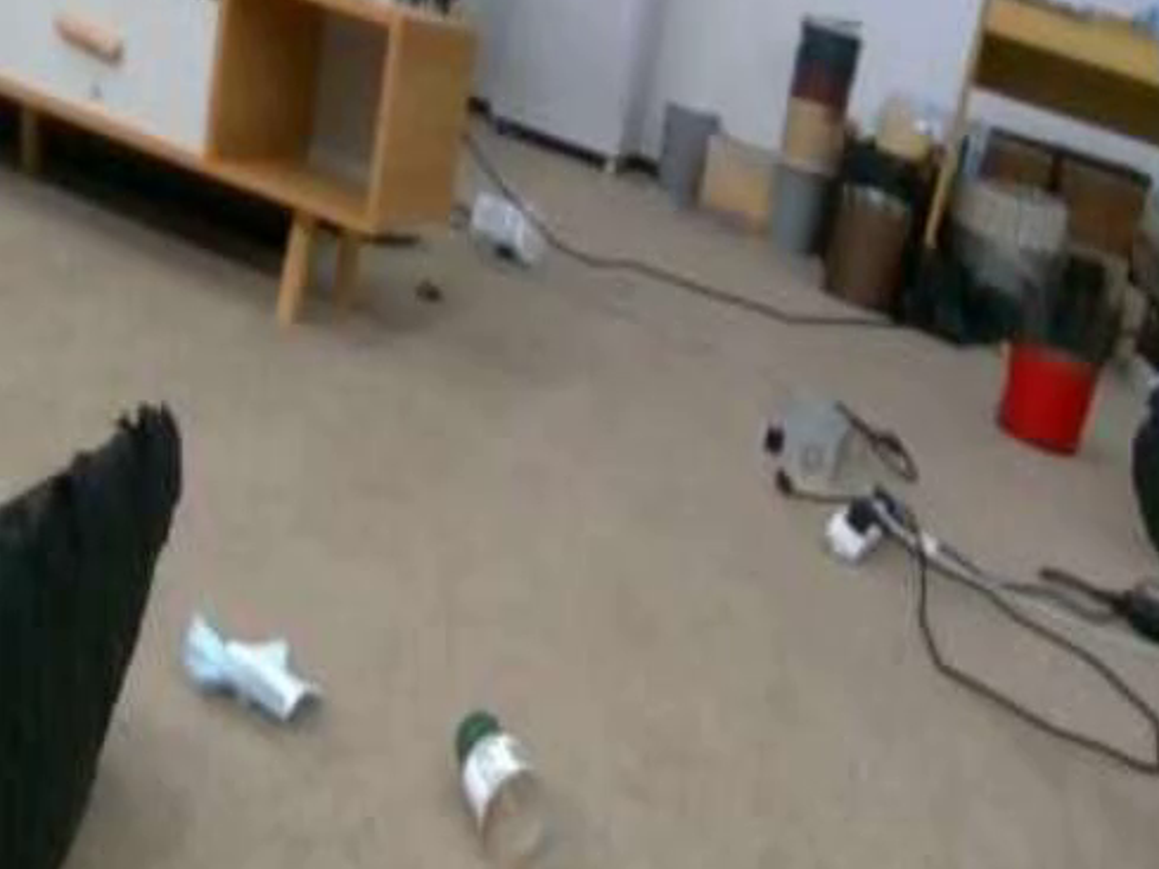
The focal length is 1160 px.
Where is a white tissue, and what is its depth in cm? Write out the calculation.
Pixel: (223, 666)
Edge pixels: (186, 642), (319, 697)
Apparent size = √((319 − 186)² + (697 − 642)²) = 144 px
True size ≈ 11.6 cm
Distance = focal length × true size / apparent size = 1160 × 11.6 / 144 = 93.4 cm
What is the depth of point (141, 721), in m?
0.90
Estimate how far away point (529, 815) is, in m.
0.87
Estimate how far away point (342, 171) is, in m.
2.02
